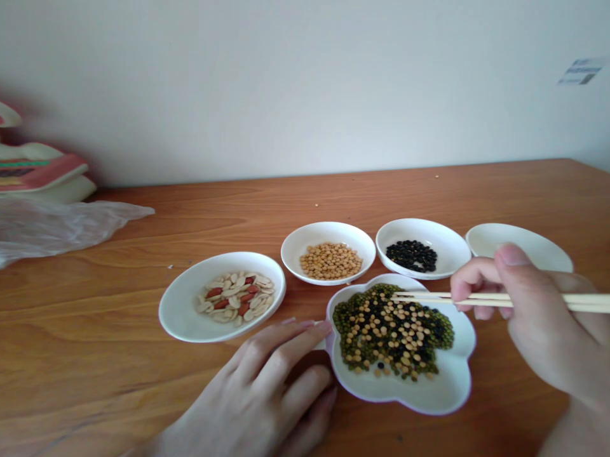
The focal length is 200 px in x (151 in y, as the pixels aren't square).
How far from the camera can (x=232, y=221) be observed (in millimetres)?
390

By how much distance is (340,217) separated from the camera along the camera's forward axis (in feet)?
1.202

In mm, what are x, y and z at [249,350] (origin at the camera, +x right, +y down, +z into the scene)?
(-42, 127, 163)

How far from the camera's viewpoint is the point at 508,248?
0.105 metres

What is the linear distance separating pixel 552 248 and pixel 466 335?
186 millimetres

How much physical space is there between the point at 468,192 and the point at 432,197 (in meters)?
0.080

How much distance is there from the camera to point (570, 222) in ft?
0.918

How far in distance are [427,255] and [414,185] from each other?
0.794ft

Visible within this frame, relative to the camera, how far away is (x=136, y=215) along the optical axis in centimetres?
39.7

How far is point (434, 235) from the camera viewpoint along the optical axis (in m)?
0.260

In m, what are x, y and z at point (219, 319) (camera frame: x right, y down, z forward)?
(-0.092, 0.134, 0.236)

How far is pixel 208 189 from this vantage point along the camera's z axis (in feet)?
1.570

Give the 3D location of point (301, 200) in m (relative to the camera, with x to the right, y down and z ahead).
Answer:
(-0.004, -0.079, 0.419)

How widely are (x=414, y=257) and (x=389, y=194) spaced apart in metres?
0.204

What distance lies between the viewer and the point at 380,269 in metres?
0.261

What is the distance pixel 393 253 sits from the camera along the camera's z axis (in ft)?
0.911
